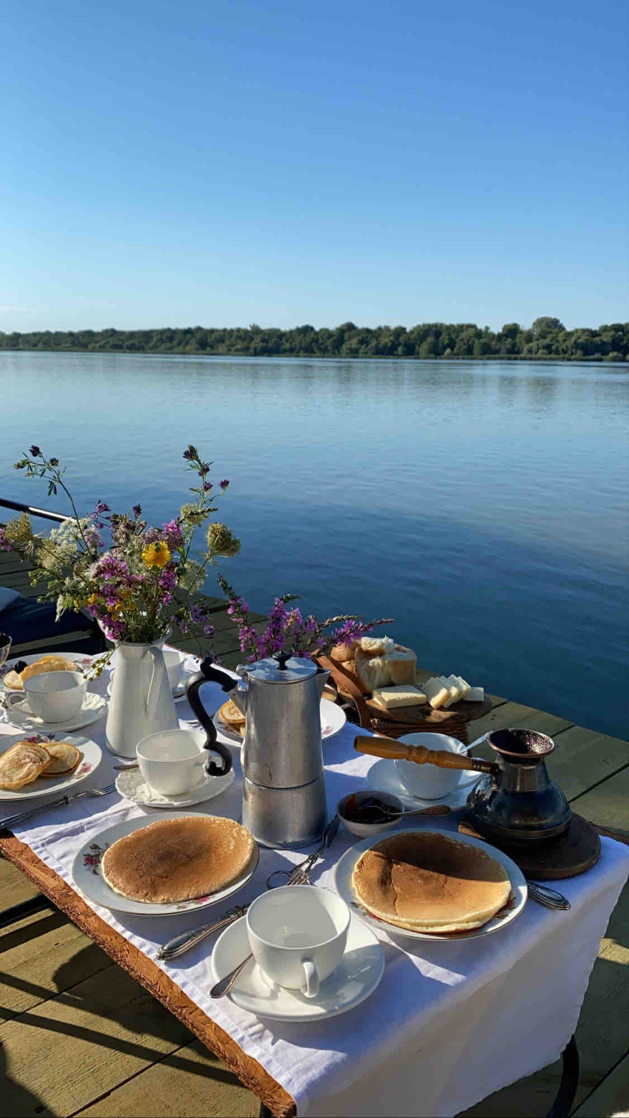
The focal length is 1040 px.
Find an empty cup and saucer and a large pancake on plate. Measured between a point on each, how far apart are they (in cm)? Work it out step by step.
Empty cup and saucer: pixel (299, 955), depth: about 91.1 cm
Large pancake on plate: pixel (430, 882), depth: about 107.6 cm
Gap across the image: about 13.3 cm
Depth gap = 107.6 - 91.1 = 16.5 cm
Distance = sqrt(gap across the image^2 + depth gap^2) = sqrt(13.3^2 + 16.5^2) = 21.2 cm
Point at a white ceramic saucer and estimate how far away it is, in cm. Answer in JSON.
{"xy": [290, 1000], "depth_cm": 93.1}
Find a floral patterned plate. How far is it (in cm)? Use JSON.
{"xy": [406, 933], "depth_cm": 100.8}
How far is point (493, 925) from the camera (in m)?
1.019
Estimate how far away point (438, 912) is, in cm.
103.4
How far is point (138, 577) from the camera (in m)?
1.335
